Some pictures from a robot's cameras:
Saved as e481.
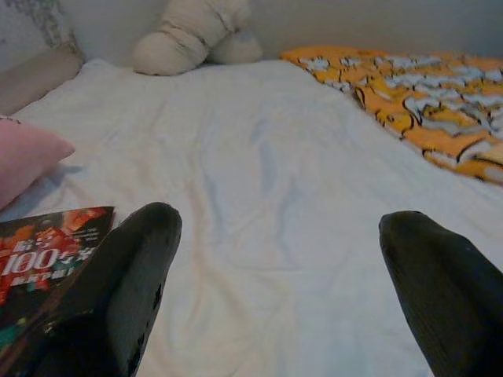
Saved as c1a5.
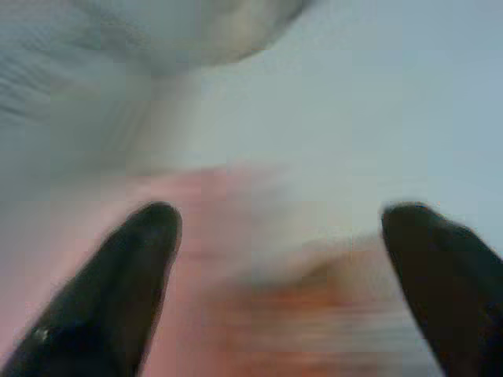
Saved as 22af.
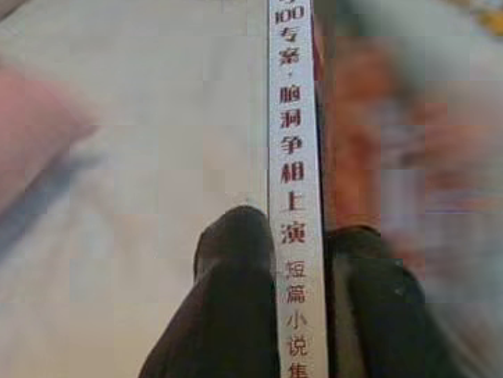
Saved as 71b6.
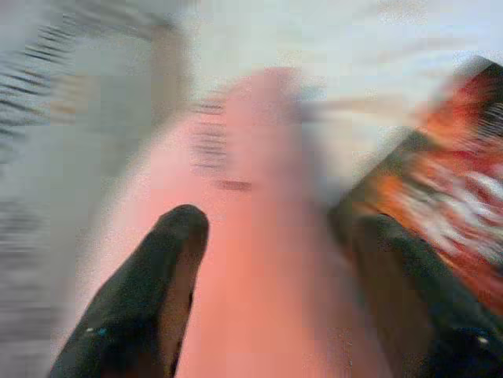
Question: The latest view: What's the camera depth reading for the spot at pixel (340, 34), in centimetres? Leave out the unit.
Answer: 31.8

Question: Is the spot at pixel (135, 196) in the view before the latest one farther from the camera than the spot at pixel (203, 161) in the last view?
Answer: yes

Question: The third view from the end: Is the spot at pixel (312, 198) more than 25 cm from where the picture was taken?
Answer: yes

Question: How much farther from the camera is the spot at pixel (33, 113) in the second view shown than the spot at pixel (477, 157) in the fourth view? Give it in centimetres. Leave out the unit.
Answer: 33.1

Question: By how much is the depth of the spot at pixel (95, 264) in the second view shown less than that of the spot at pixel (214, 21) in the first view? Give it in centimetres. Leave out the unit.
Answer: 94.1

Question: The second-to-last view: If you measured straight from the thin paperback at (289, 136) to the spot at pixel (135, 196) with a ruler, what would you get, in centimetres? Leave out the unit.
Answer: 36.3

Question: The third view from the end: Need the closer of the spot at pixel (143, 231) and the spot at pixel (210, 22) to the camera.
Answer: spot at pixel (143, 231)

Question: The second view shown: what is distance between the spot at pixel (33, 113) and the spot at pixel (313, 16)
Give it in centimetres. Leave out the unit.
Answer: 67.8

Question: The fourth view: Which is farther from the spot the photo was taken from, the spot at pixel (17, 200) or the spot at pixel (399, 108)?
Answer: spot at pixel (17, 200)

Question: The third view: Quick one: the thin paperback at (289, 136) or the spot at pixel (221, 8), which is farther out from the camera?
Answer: spot at pixel (221, 8)

